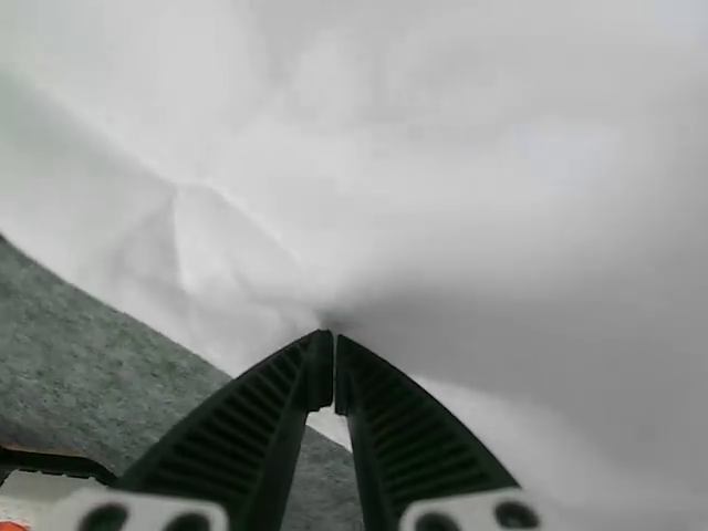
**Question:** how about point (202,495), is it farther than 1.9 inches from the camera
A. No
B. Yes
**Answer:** B

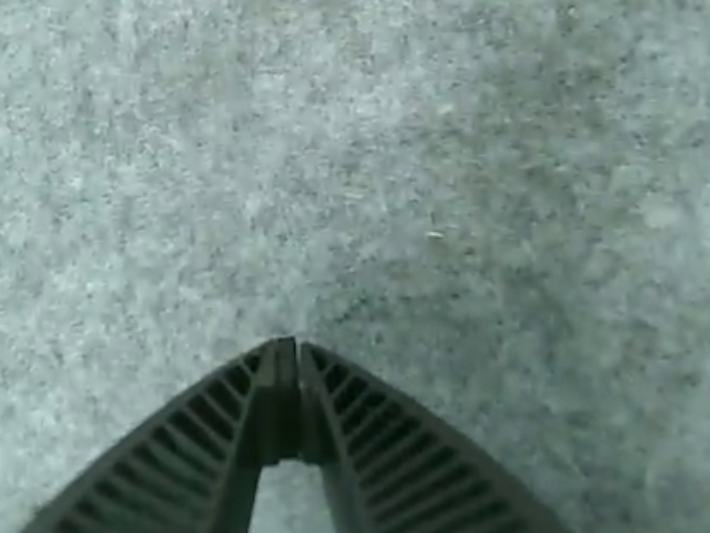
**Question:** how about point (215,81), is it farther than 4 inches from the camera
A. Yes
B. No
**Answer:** A

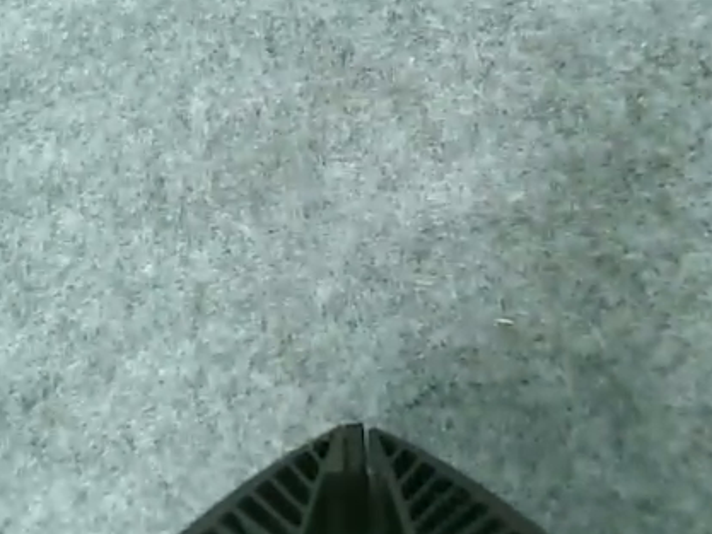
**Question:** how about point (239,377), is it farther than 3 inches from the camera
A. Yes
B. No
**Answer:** A

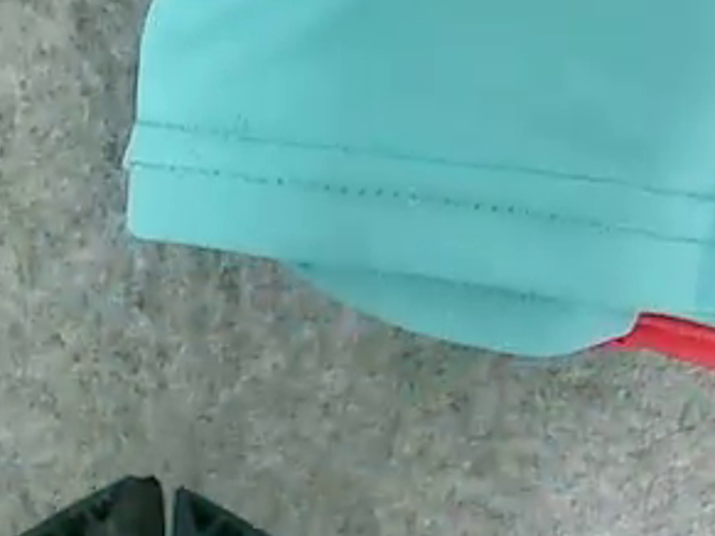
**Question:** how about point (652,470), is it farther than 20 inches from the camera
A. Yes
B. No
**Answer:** B

